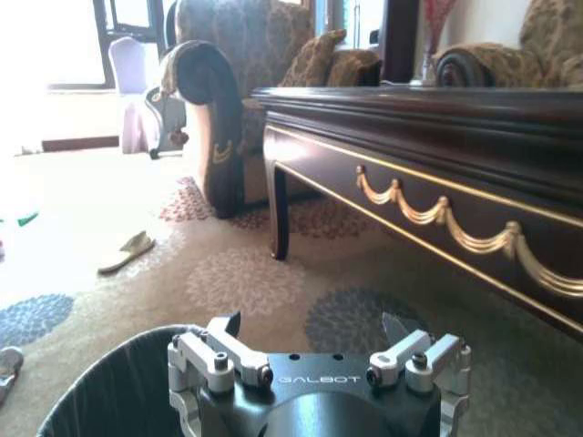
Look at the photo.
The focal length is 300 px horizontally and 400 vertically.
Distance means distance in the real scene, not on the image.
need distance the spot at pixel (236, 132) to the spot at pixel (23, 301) It's about 0.970 metres.
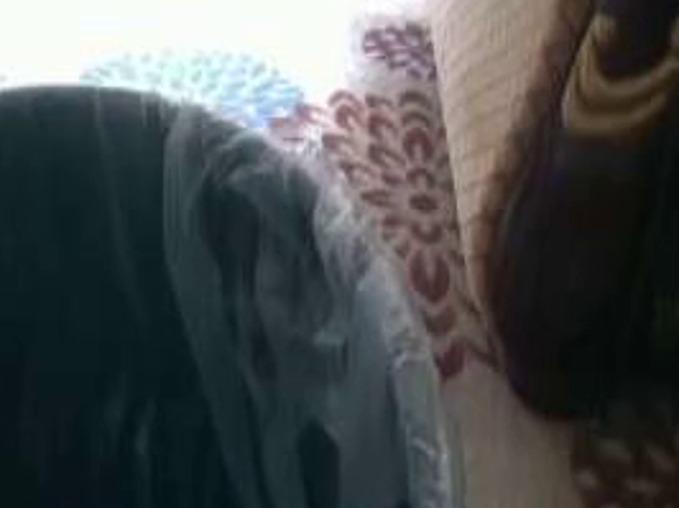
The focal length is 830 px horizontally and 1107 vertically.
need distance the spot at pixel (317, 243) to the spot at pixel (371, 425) It's about 0.036 metres.
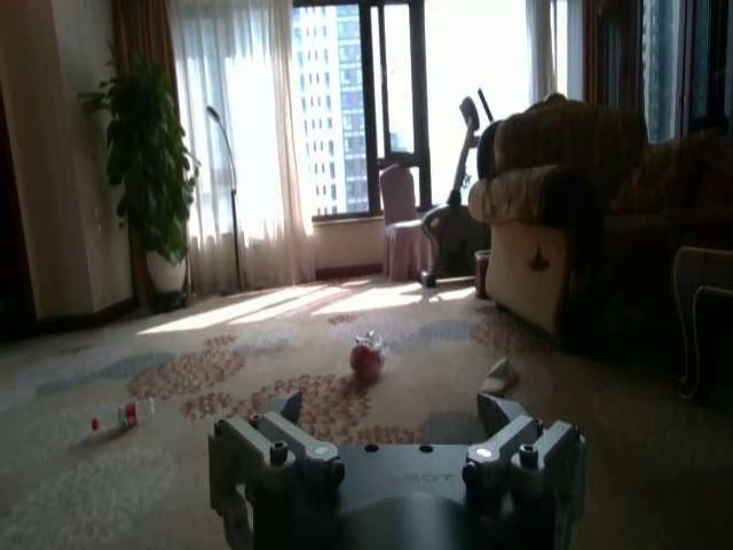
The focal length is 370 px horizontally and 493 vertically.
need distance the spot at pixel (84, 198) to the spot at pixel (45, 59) It's about 0.789 metres.
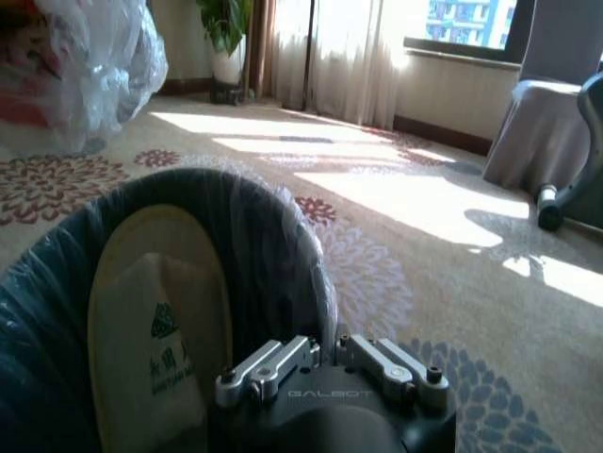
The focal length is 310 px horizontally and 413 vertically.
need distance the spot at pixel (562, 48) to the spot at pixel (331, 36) It's about 1.575 metres.
